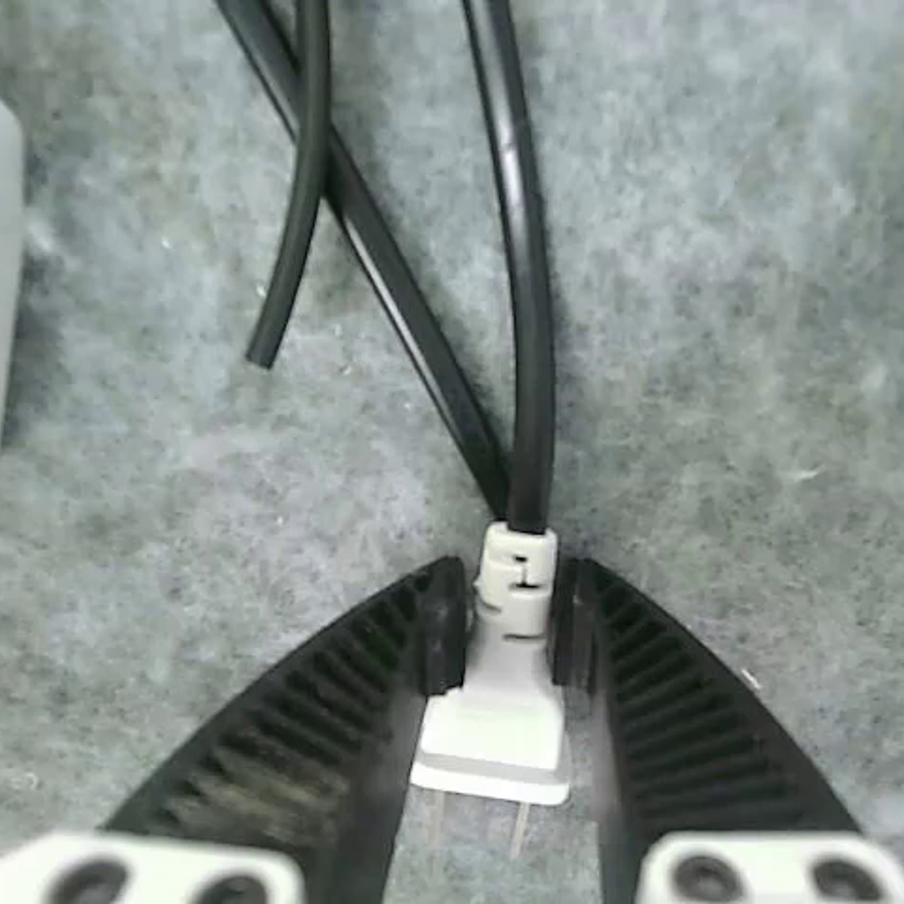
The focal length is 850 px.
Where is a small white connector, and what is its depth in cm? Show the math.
Location: (492, 742)
Edge pixels: (487, 795), (527, 535)
Apparent size = √((527 − 487)² + (795 − 535)²) = 263 px
Actual size ≈ 4.0 cm
Depth = focal length × actual size / apparent size = 850 × 4.0 / 263 = 12.9 cm
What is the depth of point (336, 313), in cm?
12.1
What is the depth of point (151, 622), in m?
0.134
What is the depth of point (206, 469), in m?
0.128
